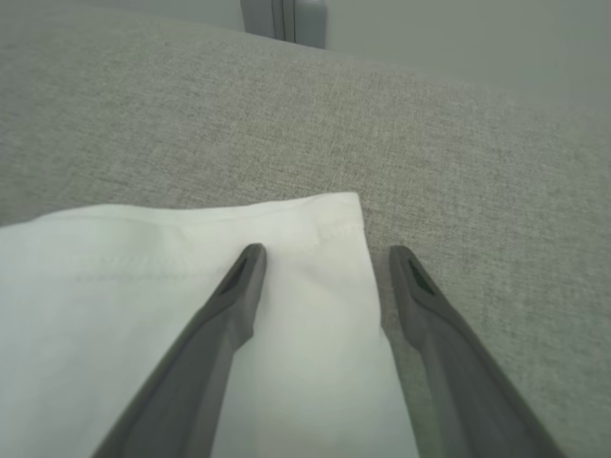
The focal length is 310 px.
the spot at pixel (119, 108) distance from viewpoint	0.142m
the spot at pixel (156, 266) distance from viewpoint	0.107m
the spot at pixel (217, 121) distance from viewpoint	0.141m
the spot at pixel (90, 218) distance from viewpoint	0.111m
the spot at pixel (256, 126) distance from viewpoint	0.141m
